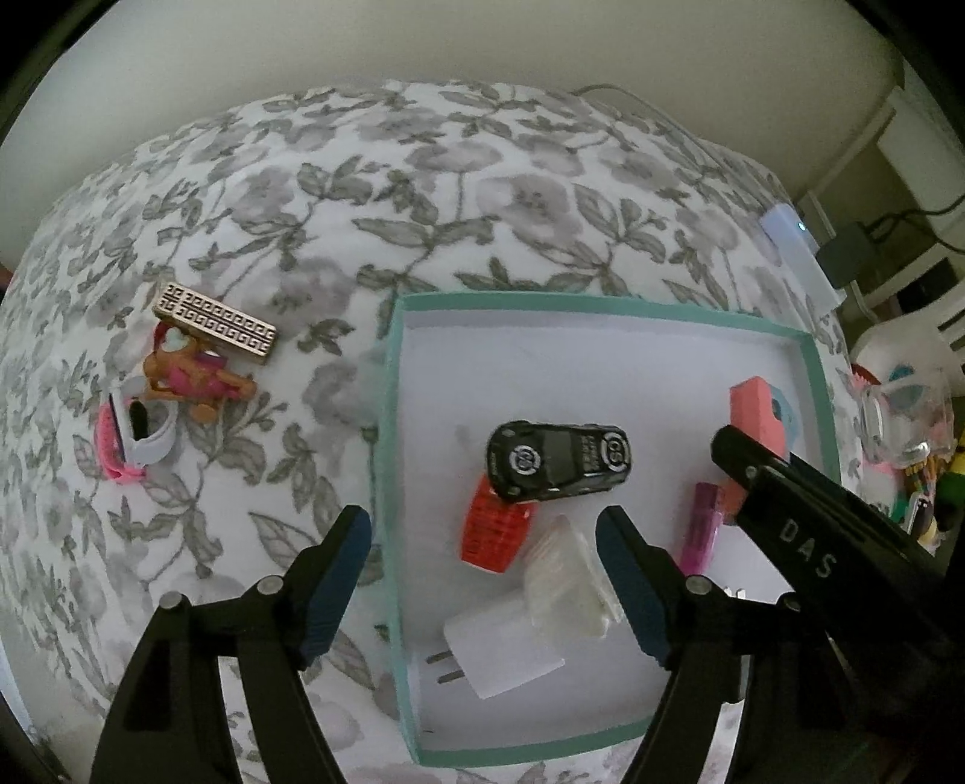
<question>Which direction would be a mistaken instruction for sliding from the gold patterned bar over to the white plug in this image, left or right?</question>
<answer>Left.</answer>
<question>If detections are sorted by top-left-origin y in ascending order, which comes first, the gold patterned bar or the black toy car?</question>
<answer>The gold patterned bar.</answer>
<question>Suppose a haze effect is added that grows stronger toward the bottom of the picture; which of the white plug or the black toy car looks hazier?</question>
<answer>The white plug.</answer>
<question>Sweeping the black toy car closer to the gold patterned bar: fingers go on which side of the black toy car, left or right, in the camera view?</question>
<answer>Right.</answer>
